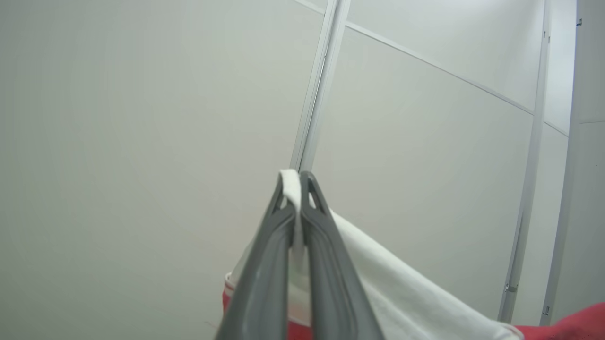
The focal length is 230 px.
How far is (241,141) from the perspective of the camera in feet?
2.15

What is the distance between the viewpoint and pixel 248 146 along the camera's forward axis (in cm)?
66.2

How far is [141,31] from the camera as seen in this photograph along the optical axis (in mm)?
571

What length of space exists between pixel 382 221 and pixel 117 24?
0.95m

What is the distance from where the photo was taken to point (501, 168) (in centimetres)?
97.3

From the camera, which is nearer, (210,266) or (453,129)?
(210,266)

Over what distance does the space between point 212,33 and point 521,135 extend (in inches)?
52.04

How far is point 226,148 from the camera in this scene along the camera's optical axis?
2.100 ft

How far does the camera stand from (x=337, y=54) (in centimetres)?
74.9

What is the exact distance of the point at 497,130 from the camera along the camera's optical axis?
969 mm

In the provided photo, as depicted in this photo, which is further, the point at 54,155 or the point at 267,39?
the point at 267,39

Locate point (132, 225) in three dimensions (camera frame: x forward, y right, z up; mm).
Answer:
(556, -418, -155)

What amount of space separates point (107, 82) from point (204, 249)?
481 mm

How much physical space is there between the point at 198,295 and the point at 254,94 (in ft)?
1.88

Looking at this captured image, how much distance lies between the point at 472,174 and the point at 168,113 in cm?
111.0

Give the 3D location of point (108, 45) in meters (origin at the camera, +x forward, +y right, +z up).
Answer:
(0.545, -0.475, 0.287)

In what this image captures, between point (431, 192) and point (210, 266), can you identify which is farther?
point (431, 192)

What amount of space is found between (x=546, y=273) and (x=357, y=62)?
1.26 meters

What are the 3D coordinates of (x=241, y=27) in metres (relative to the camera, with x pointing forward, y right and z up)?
(0.661, -0.176, 0.391)

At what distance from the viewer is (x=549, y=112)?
90.7cm

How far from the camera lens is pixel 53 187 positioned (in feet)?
1.65
